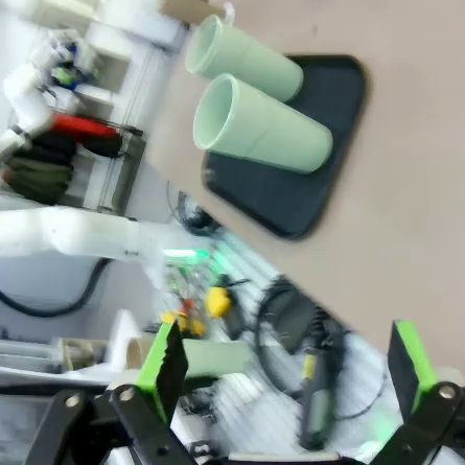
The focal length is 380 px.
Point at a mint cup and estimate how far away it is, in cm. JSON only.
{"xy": [241, 122], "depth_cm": 38.5}
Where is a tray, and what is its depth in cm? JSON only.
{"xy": [286, 201], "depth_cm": 53.3}
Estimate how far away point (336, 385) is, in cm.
58.1
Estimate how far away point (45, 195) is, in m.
3.51
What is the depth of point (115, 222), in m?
0.86
